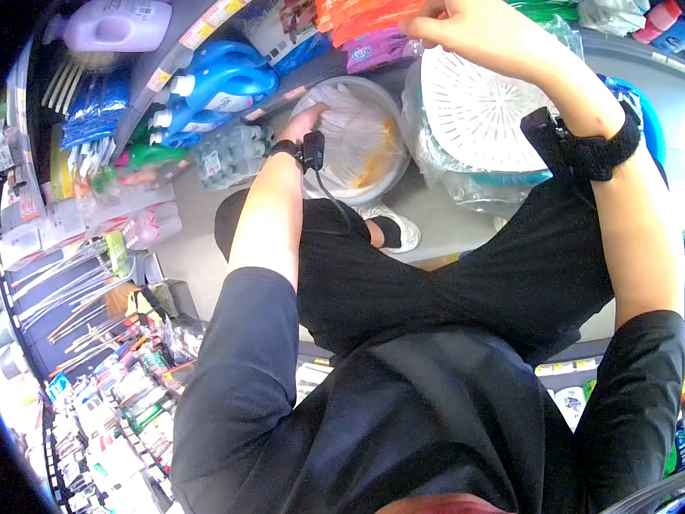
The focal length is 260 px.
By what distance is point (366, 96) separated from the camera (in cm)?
53.8

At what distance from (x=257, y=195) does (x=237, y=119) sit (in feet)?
2.02

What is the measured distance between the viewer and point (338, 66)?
0.57 m

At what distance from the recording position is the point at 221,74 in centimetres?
50.5

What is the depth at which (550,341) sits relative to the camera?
0.994 ft

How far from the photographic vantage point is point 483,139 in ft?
1.24

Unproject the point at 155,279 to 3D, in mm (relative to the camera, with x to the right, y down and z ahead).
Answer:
(-1618, 202, 1833)

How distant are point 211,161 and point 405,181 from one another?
0.65 m

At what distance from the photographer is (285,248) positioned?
0.32 m

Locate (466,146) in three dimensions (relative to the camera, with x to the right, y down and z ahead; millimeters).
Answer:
(208, -190, 383)

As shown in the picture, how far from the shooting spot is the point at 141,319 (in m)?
1.59

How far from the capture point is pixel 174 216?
4.695 ft

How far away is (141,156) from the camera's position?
883 millimetres

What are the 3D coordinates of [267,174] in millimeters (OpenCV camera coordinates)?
(-111, -118, 357)
